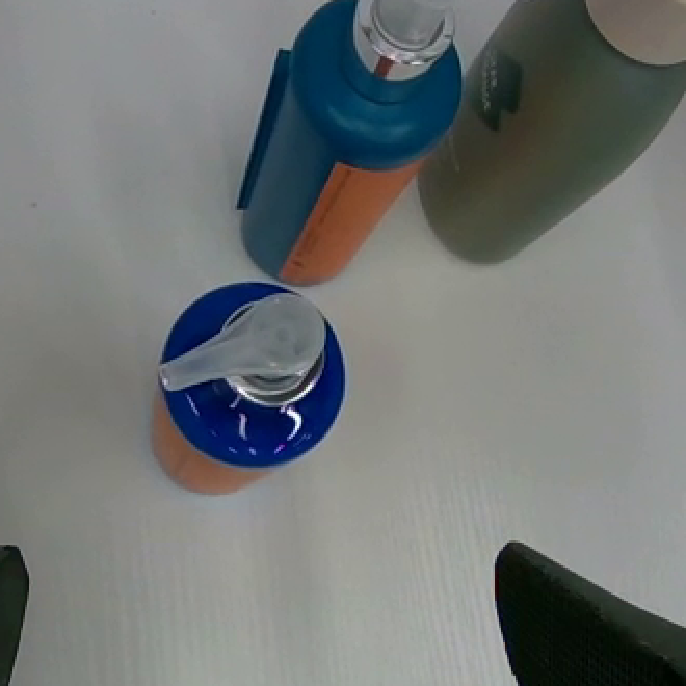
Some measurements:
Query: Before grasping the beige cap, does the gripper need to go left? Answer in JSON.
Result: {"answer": false}
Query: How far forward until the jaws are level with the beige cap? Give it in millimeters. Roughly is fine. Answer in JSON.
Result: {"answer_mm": 177}
